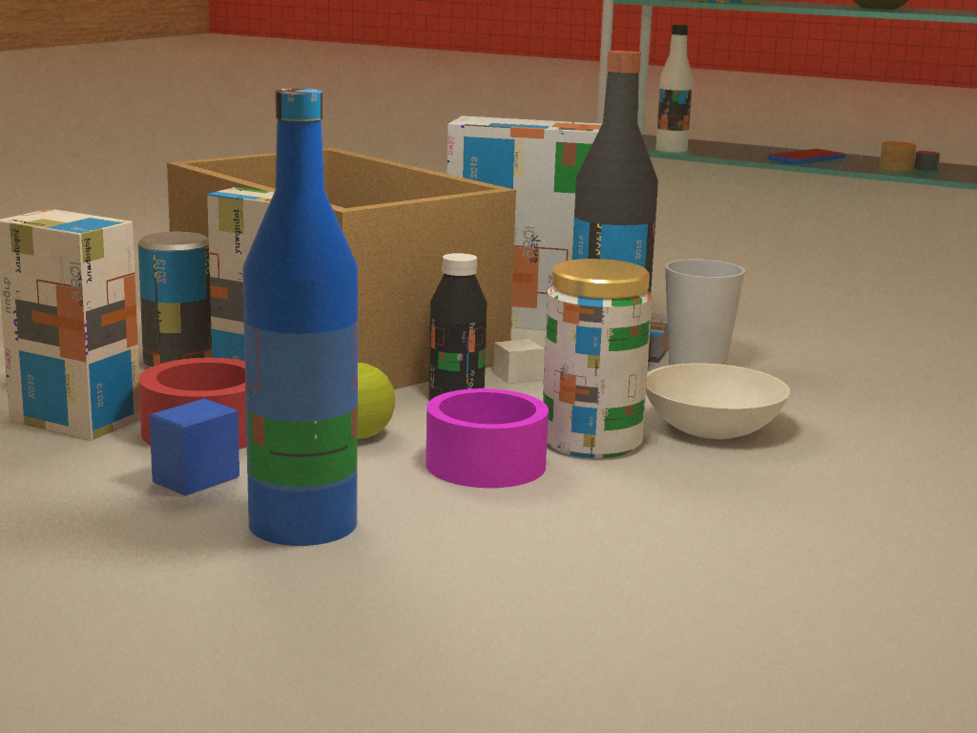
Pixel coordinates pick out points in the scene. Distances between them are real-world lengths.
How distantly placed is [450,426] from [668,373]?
26.5 cm

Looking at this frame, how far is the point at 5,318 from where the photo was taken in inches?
45.23

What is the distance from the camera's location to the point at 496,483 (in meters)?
1.07

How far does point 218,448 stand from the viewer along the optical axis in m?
1.05

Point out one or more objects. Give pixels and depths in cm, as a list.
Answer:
- can (175,297): 128.8 cm
- jar (596,357): 110.4 cm

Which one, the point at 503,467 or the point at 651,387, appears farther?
the point at 651,387

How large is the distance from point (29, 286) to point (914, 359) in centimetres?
85.6

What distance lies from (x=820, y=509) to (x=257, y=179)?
28.08 inches

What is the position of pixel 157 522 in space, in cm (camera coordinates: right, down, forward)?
(-23.2, 10.9, 99.0)

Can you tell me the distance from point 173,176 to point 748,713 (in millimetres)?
872

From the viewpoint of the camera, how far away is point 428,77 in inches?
153.94

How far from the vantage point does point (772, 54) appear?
4.31m

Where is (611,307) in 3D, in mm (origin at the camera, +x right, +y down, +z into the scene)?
(95, -45, 1092)

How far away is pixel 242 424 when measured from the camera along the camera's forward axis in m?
1.13

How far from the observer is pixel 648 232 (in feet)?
4.26

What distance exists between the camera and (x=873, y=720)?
0.77m

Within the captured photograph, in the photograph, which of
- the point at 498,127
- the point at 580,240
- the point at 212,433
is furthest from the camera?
the point at 498,127

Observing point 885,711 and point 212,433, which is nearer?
point 885,711
